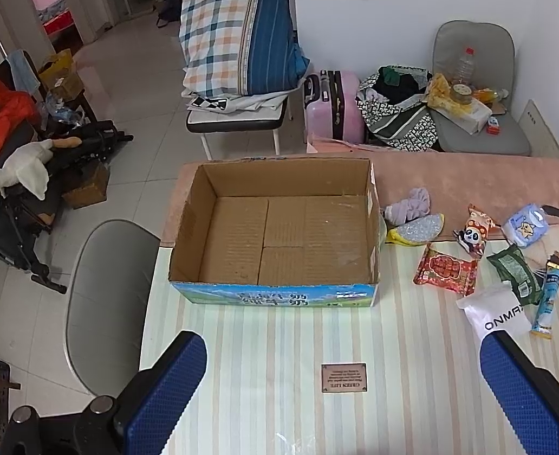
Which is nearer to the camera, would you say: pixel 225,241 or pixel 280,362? Pixel 280,362.
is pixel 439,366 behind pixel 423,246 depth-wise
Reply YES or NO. NO.
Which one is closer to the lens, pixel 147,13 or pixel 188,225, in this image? Pixel 188,225.
